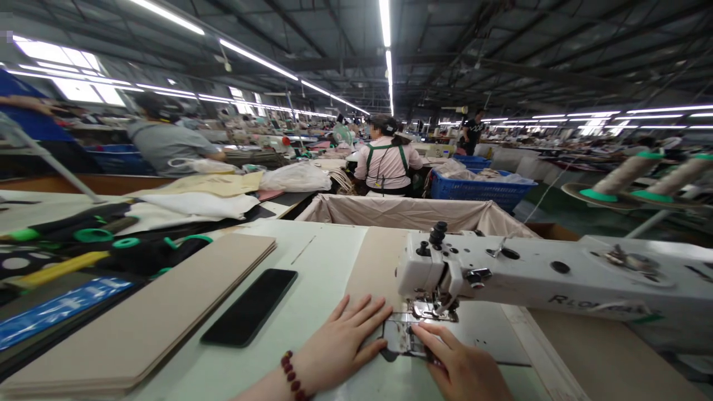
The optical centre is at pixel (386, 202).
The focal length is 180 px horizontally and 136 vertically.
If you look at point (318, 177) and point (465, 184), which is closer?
point (318, 177)

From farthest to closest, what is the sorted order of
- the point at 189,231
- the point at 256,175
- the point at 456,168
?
the point at 456,168
the point at 256,175
the point at 189,231

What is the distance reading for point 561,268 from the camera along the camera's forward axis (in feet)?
0.70

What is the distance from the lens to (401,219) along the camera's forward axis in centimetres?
102.1

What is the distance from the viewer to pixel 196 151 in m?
1.37

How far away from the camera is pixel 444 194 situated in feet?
4.54

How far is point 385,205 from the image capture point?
0.97m

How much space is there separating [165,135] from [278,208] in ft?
4.46

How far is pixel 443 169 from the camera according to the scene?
4.560 feet

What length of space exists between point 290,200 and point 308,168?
0.25 metres

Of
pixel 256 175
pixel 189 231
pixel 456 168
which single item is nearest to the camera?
pixel 189 231

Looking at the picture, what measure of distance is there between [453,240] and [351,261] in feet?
0.97

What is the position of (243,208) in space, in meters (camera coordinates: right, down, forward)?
(-0.529, 0.031, 0.654)

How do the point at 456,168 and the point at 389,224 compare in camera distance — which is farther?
the point at 456,168

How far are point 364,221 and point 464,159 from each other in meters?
2.53

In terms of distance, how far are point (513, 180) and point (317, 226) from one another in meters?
1.47

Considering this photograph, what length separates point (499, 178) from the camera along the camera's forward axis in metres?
1.34

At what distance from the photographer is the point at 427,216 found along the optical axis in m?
1.03

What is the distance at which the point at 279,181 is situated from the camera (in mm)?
880

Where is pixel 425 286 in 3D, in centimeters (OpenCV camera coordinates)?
(5.3, 15.1, 23.7)

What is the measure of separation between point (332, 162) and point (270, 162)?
19.58 inches

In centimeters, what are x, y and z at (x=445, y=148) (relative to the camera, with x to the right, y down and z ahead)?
(57.8, -69.6, 171.7)
